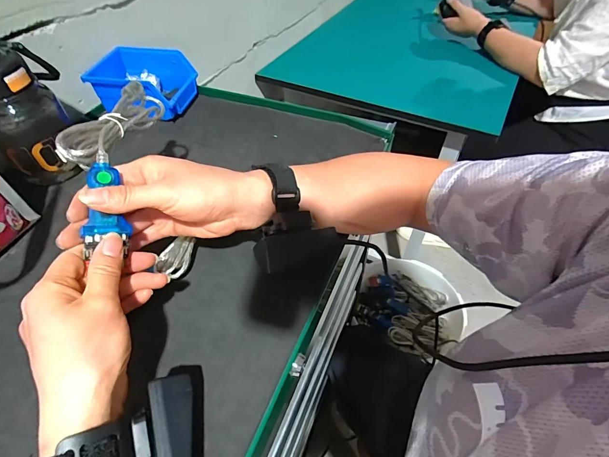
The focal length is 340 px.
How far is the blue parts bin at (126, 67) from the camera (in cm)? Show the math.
Opposite edges: (81, 77), (197, 87)
Physical span ≈ 19.2 cm
Apparent span = √((197 - 81)² + (87 - 77)²) = 116 px
Distance from the camera = focal length · physical span / apparent span = 340 · 19.2 / 116 = 56.3 cm
